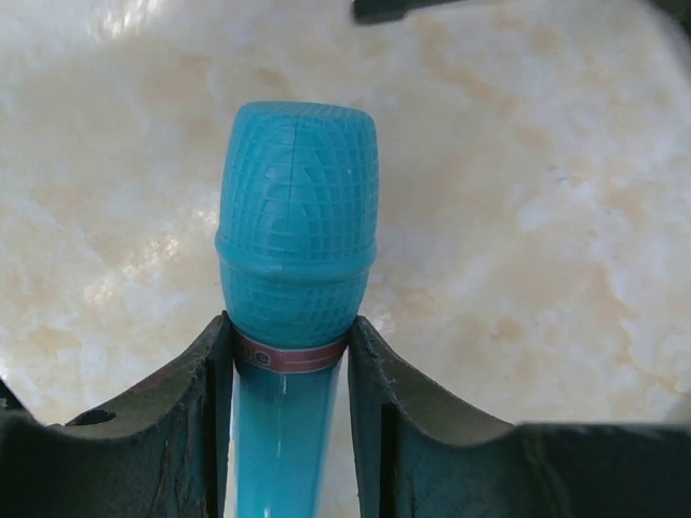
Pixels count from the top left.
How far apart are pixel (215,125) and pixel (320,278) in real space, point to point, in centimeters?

11.4 cm

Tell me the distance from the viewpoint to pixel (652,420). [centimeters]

24.6 cm

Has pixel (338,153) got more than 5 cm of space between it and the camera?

yes

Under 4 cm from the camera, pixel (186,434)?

no

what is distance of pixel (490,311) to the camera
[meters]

0.226 m

